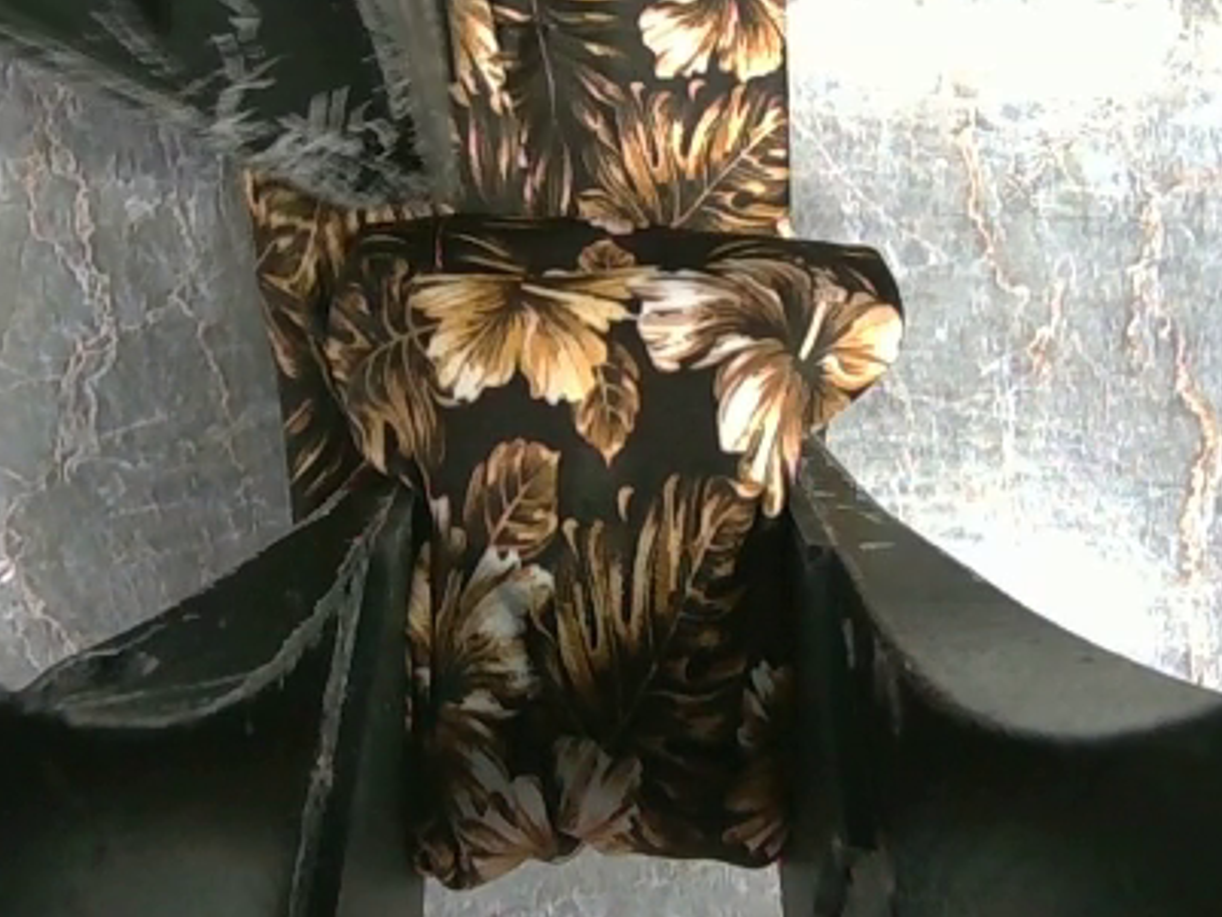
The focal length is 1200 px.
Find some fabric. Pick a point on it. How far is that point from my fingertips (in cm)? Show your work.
Where the fingertips would meet: at (610, 444), depth ≈ 14.9 cm
Fabric: at (595, 403), depth ≈ 11.9 cm
Ahead = object depth - fingertip depth = 11.9 - 14.9 = -3.0 cm
Right of the fingertips ≈ -0.1 cm
Down from the fingertips ≈ -0.8 cm
Distance = sqrt(ahead^2 + right^2 + down^2) = sqrt((-3.0)^2 + (-0.1)^2 + (-0.8)^2) = 3.1 cm
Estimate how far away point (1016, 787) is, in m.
0.048
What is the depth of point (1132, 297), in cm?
16.1
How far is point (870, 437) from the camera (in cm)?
16.1
